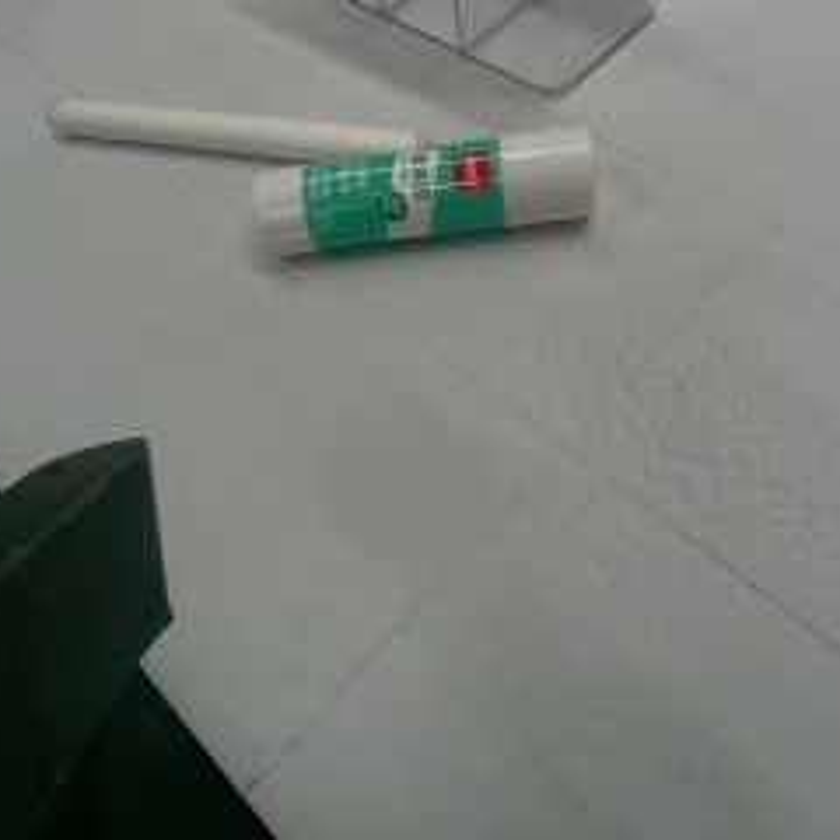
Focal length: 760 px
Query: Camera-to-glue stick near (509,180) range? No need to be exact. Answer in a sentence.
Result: The glue stick near (509,180) has a depth from the camera of 21 cm.
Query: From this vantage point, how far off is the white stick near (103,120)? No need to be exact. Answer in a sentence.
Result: The white stick near (103,120) appears at a camera distance of 27 cm.
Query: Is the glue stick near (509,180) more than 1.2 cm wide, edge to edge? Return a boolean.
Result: True
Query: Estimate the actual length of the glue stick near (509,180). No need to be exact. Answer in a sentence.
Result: The actual length of the glue stick near (509,180) is close to 9 cm.
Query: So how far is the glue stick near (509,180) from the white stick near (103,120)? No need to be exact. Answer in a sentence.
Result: The glue stick near (509,180) and the white stick near (103,120) sit about 16 cm from each other.
